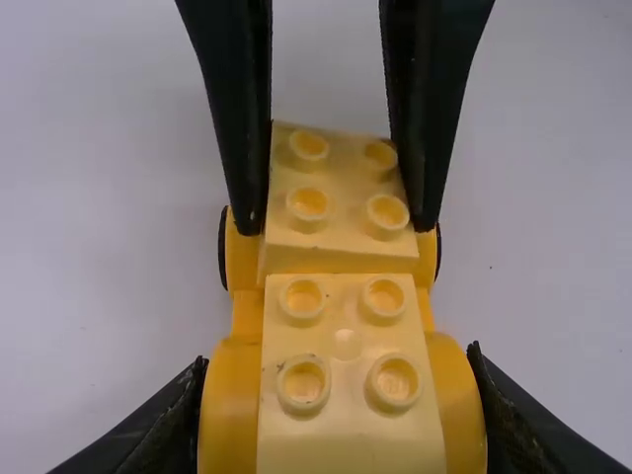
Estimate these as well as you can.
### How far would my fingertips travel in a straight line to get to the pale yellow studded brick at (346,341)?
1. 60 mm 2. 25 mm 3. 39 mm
2

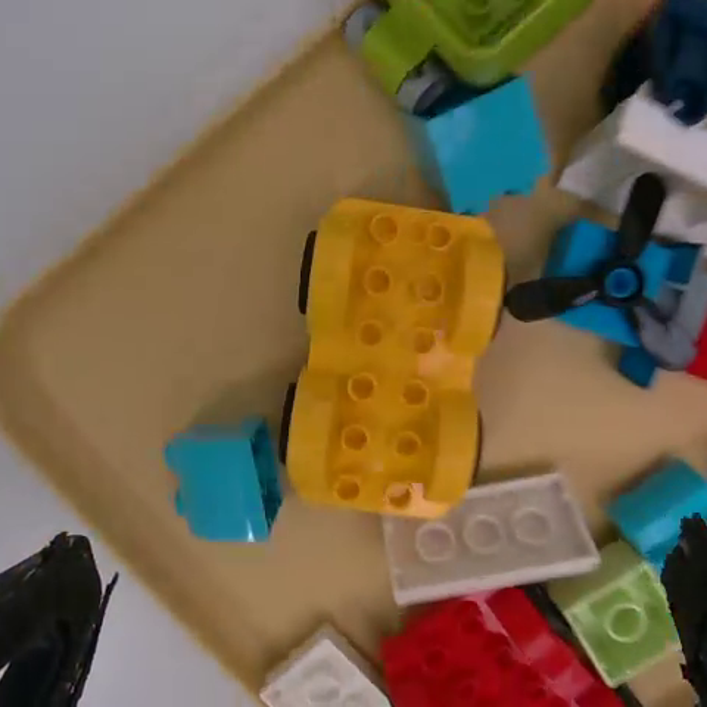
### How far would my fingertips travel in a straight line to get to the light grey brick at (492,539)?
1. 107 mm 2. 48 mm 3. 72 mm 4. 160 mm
1

